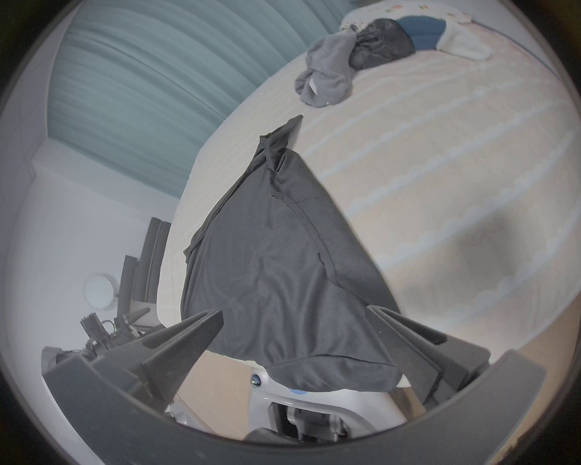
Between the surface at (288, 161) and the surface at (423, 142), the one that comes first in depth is the surface at (423, 142).
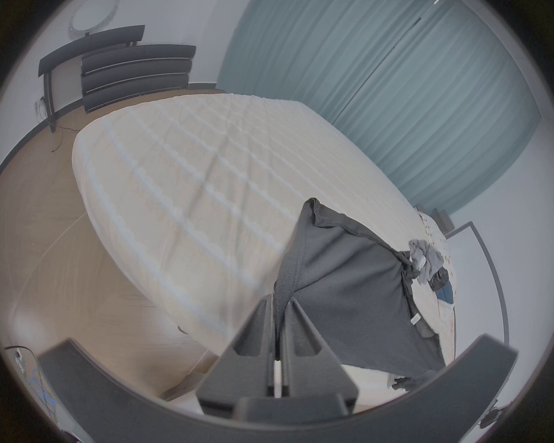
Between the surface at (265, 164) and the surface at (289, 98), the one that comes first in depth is the surface at (265, 164).
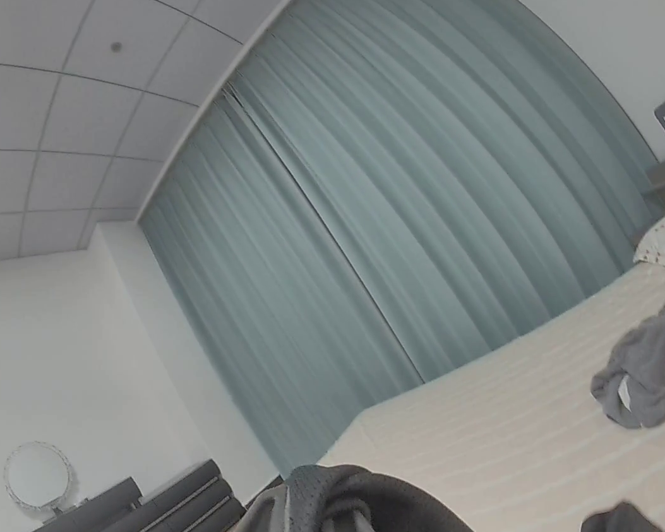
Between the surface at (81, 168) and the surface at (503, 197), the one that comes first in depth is the surface at (503, 197).
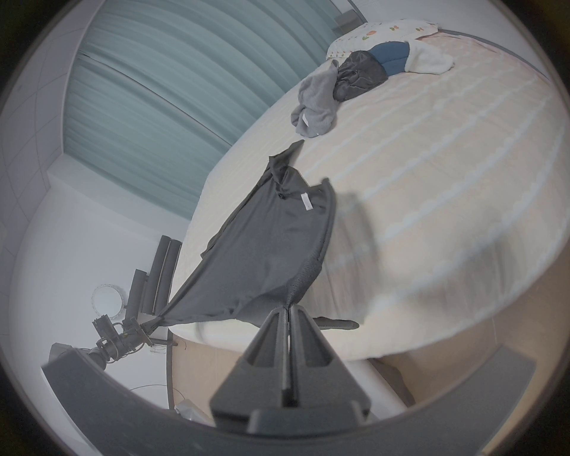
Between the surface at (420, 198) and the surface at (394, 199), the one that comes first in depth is the surface at (420, 198).
